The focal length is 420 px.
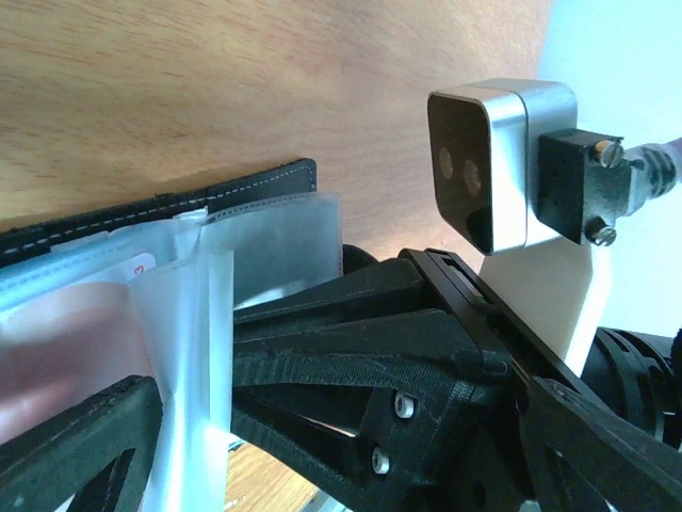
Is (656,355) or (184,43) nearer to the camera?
(184,43)

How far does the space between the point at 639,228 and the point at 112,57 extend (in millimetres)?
682

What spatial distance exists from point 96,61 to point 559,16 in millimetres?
669

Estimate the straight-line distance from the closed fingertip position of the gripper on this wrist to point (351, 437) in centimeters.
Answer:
4.1

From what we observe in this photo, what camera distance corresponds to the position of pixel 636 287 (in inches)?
23.65

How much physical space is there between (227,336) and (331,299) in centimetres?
3.5

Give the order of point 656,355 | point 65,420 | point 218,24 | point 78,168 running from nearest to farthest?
point 65,420
point 78,168
point 218,24
point 656,355

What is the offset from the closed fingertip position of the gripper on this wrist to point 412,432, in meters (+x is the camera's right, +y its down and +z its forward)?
(0.019, 0.013, 0.013)

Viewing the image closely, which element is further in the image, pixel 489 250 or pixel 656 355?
pixel 656 355

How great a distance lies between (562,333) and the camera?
112mm

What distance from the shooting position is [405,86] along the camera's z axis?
22.5 cm

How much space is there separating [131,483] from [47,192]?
0.06m

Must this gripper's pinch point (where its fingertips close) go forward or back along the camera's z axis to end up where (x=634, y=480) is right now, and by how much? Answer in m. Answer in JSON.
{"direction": "back", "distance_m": 0.037}

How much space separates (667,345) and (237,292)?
0.15 metres

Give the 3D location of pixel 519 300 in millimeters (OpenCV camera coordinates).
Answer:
(56, 14, 127)

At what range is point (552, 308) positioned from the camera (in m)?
0.12

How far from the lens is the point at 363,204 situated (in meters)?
0.22

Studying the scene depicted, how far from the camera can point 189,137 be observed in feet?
0.38

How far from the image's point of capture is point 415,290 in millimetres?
134

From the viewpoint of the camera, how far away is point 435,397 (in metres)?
0.10

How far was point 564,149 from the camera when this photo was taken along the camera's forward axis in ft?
0.29

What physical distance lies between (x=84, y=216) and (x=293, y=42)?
0.09m

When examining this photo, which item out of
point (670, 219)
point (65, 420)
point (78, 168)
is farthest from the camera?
point (670, 219)

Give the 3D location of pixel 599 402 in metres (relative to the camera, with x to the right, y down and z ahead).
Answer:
(0.061, 0.035, 0.097)

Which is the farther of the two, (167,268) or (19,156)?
(167,268)

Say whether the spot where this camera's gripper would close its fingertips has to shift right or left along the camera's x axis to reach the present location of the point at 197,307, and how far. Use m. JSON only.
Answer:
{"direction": "left", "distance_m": 0.035}

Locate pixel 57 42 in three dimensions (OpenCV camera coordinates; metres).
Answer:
(-0.057, -0.043, 0.083)
